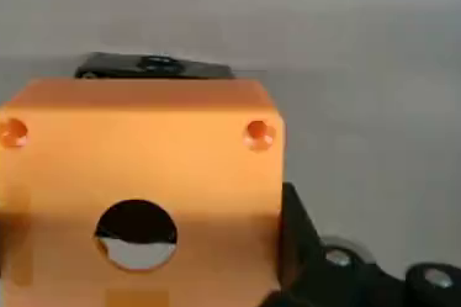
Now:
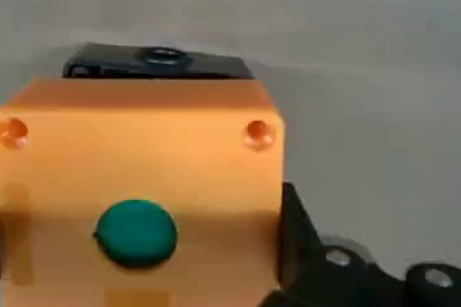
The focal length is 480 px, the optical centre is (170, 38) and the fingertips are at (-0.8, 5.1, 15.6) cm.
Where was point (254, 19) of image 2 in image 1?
[241, 30]
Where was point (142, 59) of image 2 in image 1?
[142, 67]
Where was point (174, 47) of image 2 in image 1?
[169, 56]
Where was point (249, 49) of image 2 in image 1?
[238, 57]
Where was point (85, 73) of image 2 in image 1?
[92, 79]
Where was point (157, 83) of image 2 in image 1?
[158, 82]
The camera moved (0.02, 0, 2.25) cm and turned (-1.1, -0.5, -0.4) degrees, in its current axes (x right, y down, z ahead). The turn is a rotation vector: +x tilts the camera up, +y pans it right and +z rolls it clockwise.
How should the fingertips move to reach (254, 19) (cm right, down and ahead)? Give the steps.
Same point in image 1: (241, 30)
Lens distortion: small
Without the rotation = (241, 30) rotated by (1.1, 0.5, 0.4) degrees = (245, 21)
Shift in x = 245 - 254 = -9 px, too small to triangulate
Depth: about 19.5 cm
Right of the camera = (x - centre x) * depth / focal length = (254 - 170) * 19.5 / 480 = 3.4 cm
Down from the camera = (y - centre y) * depth / focal length = (19 - 38) * 19.5 / 480 = -0.8 cm
Offset = (right, down, depth) - fingertips = (3.4, -0.8, 19.5) - (-0.8, 5.1, 15.6) = (4.2, -5.9, 3.9) cm
Between the fingers? no
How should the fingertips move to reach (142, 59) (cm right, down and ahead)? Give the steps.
Same point in image 1: (142, 67)
Lens distortion: small
Without the rotation = (142, 67) rotated by (1.1, 0.5, 0.4) degrees = (146, 58)
Shift in x = 146 - 142 = 4 px, too small to triangulate
Depth: about 18.5 cm
Right of the camera = (x - centre x) * depth / focal length = (142 - 170) * 18.5 / 480 = -1.1 cm
Down from the camera = (y - centre y) * depth / focal length = (59 - 38) * 18.5 / 480 = 0.8 cm
Offset = (right, down, depth) - fingertips = (-1.1, 0.8, 18.5) - (-0.8, 5.1, 15.6) = (-0.3, -4.3, 2.9) cm
Between the fingers? no
